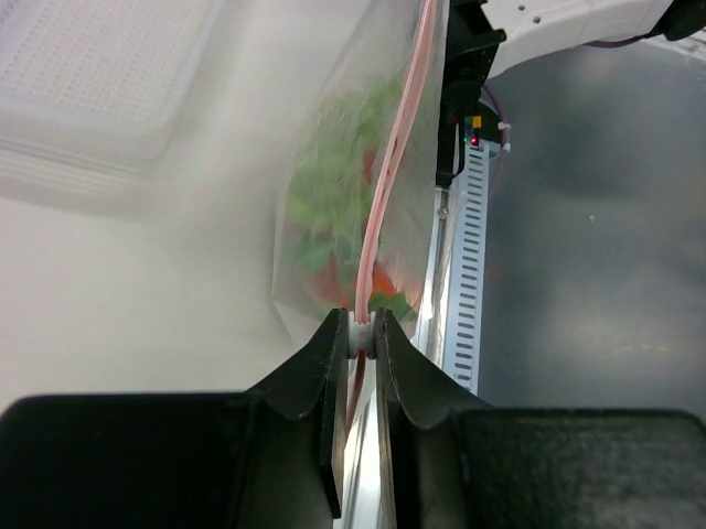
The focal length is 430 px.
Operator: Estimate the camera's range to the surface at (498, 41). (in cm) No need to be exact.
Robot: 40 centimetres
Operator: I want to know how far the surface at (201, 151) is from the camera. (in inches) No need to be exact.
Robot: 18 inches
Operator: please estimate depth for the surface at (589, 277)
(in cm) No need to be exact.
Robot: 51 centimetres
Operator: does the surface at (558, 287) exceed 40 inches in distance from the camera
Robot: no
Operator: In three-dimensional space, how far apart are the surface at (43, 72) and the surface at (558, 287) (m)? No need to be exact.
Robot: 0.62 metres
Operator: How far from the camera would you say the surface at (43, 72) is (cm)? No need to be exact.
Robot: 46 centimetres
